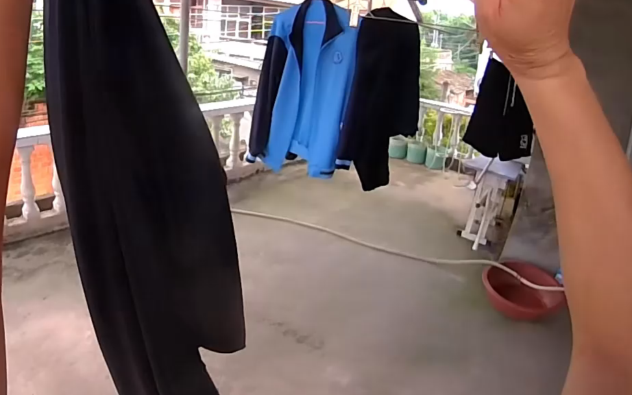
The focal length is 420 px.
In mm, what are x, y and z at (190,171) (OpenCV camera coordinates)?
(-86, -18, 280)

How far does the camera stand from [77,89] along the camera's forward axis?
239 millimetres

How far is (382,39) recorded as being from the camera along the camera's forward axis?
6.769 feet

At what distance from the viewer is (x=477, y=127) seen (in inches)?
91.66

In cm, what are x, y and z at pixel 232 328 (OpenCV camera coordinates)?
(-6.7, 11.6, 35.4)

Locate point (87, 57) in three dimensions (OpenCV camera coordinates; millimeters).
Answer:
(-143, -89, 229)

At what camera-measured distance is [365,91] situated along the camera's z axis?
1.957 meters

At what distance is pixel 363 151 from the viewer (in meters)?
2.015

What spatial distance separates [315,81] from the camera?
179.0 centimetres

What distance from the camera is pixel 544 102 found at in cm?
25.5

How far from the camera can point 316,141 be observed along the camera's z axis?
6.193 ft

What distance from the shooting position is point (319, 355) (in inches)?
85.31
